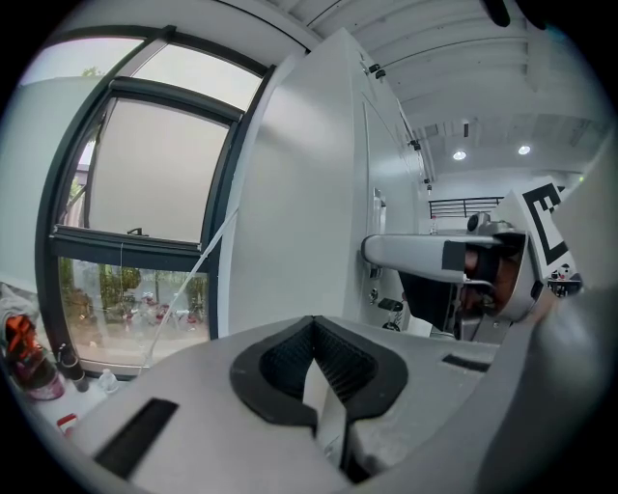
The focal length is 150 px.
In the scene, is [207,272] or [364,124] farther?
[207,272]

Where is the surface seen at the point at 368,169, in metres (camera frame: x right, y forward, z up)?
(0.067, 0.150, 0.087)

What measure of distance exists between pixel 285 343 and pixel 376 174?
7.74 inches

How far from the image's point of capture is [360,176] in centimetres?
13.8

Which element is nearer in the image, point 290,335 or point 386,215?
point 290,335

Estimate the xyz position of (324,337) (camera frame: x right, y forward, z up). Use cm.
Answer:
(1.0, 8.6, -6.1)

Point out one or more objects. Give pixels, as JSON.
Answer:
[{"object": "side wall", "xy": [291, 213]}, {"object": "window", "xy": [136, 213]}]

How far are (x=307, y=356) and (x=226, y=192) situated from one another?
2.504 ft

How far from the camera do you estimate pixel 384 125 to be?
215 mm

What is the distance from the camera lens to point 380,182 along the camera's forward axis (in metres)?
0.173

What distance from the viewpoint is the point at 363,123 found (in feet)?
0.494

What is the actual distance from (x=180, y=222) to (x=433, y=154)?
6.695m

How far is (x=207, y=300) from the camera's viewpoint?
602 millimetres

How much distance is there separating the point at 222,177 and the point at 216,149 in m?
0.213

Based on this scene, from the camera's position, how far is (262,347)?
0.200 ft

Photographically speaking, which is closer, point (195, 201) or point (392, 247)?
point (392, 247)

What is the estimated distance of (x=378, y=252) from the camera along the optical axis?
114mm

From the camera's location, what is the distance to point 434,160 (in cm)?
400.5
